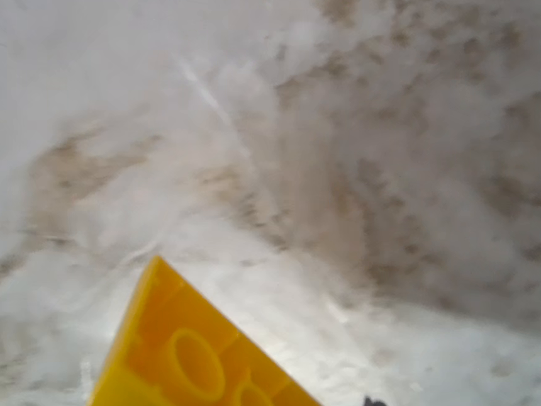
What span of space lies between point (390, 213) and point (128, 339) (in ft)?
0.259

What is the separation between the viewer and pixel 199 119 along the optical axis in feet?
0.420

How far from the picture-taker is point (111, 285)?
0.152 meters

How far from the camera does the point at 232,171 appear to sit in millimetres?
129

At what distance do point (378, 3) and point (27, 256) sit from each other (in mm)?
148

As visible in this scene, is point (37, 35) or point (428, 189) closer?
point (428, 189)

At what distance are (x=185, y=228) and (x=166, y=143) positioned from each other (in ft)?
0.087

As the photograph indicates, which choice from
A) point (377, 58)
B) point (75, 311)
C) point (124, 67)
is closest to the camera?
point (377, 58)

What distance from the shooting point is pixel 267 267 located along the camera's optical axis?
0.132m

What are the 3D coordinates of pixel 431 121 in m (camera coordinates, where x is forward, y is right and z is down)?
(0.109, 0.041, -0.020)

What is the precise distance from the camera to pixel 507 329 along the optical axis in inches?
4.53

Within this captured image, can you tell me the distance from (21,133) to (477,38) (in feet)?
0.488

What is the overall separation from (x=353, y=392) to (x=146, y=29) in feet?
0.398

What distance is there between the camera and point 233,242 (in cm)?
13.3

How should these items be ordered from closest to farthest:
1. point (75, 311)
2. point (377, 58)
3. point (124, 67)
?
point (377, 58) < point (124, 67) < point (75, 311)

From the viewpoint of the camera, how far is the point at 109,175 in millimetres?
142

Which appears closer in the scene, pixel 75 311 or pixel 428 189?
pixel 428 189

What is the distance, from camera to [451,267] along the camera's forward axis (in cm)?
11.6

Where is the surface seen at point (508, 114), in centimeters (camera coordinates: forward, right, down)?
(10.4, 5.8, -2.0)

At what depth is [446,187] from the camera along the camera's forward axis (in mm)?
112

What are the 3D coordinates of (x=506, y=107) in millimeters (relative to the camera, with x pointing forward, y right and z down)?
(104, 57, -22)

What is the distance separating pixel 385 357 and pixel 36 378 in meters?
0.140
